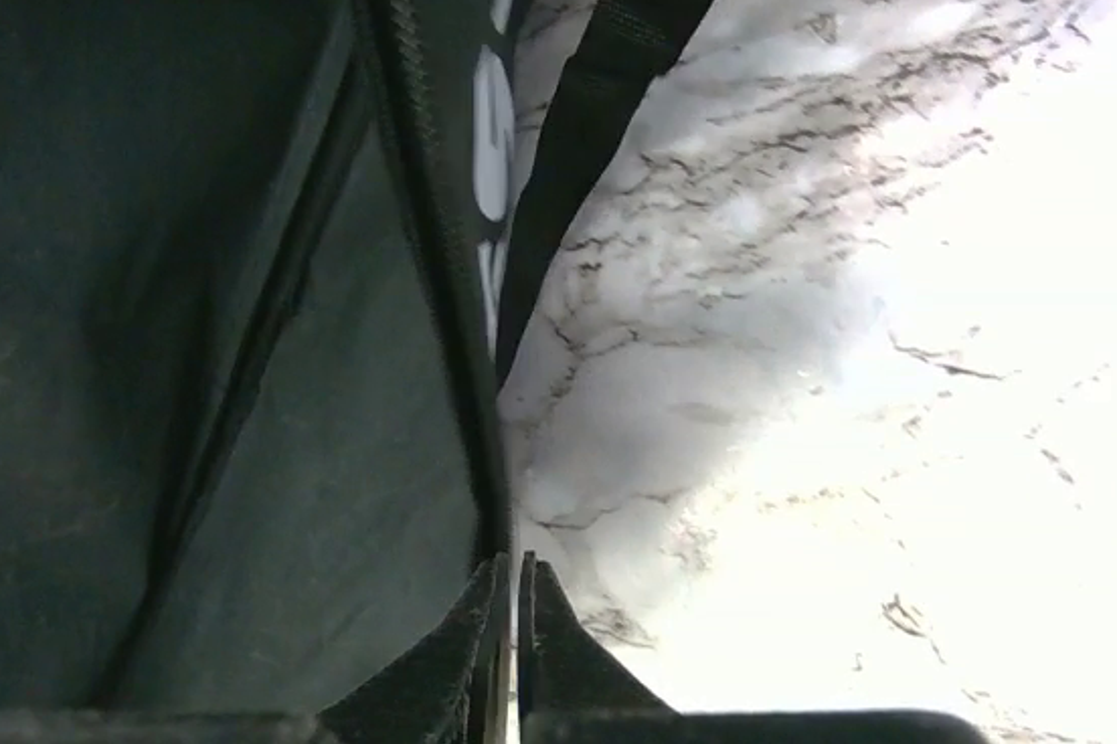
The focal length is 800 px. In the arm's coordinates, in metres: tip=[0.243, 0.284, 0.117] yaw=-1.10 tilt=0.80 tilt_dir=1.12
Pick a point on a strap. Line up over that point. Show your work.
Strap: at (640, 29)
Spot straight below the gripper: (710, 465)
Offset right in the image ≈ -0.022 m
Offset up in the image ≈ 0.117 m
Image right, in the arm's axes = (cos(yaw), sin(yaw)) = (cos(-1.10), sin(-1.10)) = (0.454, -0.891)
Image up, in the arm's axes = (-sin(yaw), cos(yaw)) = (0.891, 0.454)
Move = offset right × image right + offset up × image up = -0.022 × (0.454, -0.891) + 0.117 × (0.891, 0.454) = (0.094, 0.073) m
Target = tip + move = (0.243, 0.284) + (0.094, 0.073) = (0.337, 0.357) m
Distance to move = √(0.094² + 0.073²) = 0.119 m
Lined up before moving (within 0.02 m)? 0.119 ≥ 0.02, so no
